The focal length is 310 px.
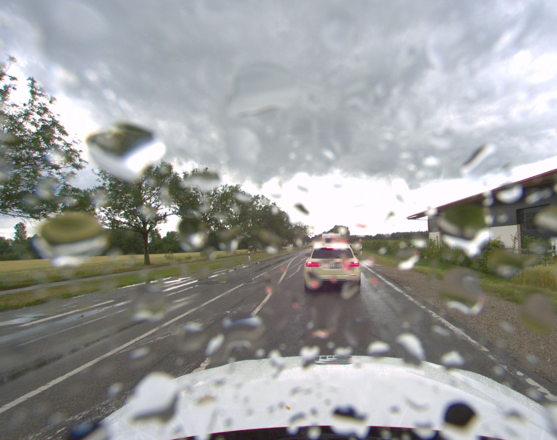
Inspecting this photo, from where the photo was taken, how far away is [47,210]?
17.4 m

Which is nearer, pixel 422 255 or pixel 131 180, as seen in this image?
pixel 422 255

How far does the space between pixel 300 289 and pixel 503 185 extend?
3188cm

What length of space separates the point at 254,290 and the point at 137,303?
3312 millimetres

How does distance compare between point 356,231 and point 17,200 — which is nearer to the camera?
point 17,200

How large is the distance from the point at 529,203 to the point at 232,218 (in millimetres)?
42880

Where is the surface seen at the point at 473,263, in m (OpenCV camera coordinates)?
(10.85, 2.35, 15.38)

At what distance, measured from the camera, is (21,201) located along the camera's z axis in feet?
55.8

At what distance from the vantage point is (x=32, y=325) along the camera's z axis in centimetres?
749

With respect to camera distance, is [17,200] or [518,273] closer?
[518,273]

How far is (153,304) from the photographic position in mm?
8939

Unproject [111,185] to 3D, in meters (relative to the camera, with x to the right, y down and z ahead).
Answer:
(-13.96, -2.76, 28.99)

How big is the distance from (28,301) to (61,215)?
10140mm

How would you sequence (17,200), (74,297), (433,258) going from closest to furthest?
1. (74,297)
2. (17,200)
3. (433,258)

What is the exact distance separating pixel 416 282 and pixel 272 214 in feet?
190

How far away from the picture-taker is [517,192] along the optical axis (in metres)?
35.0

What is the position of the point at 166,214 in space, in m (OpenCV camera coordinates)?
(-10.63, -0.39, 32.15)

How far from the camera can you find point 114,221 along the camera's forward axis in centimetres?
3071

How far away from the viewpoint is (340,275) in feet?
28.8

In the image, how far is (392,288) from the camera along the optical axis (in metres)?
9.08

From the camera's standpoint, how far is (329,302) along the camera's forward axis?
28.5ft

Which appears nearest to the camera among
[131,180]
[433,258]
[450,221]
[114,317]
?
[114,317]

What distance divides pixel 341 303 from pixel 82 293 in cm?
1072
